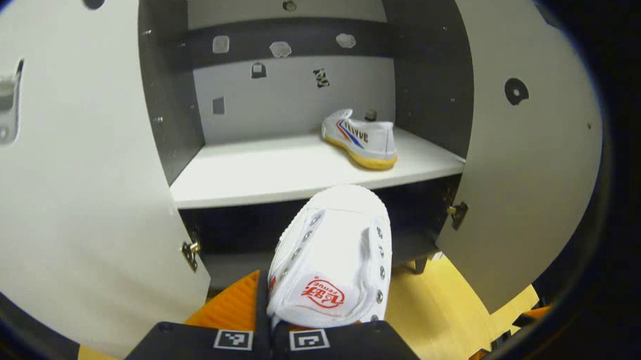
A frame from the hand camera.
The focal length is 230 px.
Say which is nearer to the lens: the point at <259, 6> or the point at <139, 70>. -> point at <139, 70>
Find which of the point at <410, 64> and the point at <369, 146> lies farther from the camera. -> point at <410, 64>
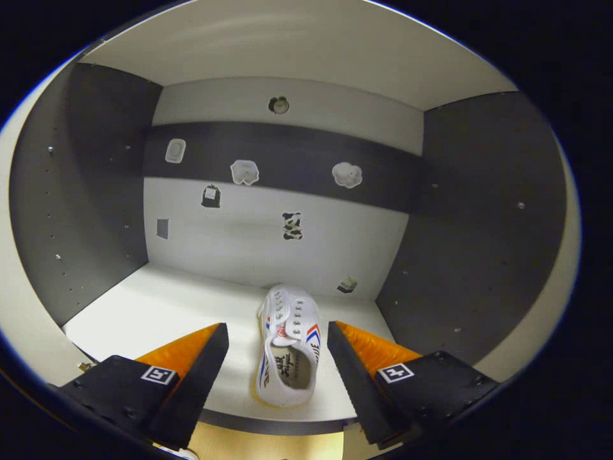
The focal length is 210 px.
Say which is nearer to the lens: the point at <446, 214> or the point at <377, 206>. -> point at <446, 214>
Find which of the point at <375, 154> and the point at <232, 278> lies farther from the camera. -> point at <232, 278>
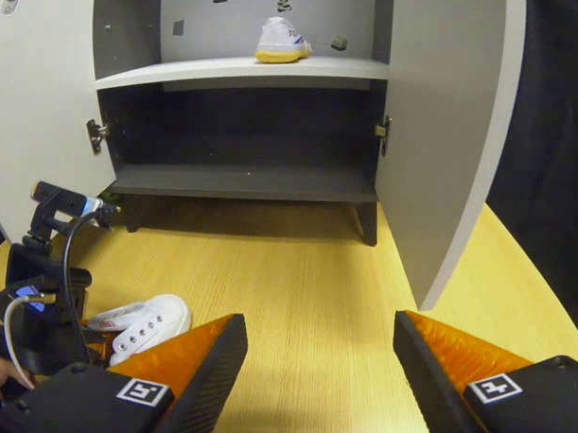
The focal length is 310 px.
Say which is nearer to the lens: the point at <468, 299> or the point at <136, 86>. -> point at <468, 299>
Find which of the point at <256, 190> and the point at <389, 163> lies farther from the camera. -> point at <256, 190>
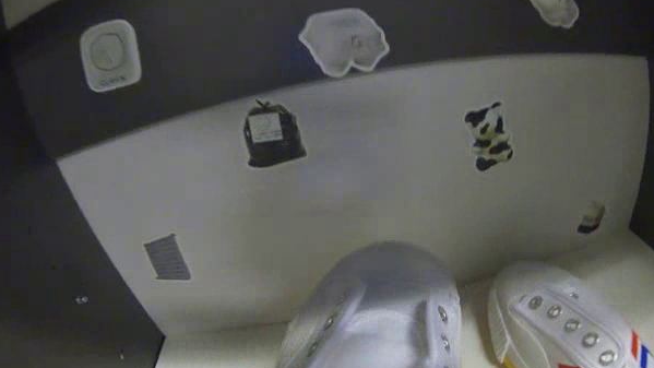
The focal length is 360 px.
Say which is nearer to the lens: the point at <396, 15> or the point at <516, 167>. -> point at <396, 15>
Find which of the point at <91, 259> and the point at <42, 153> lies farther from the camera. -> point at <91, 259>
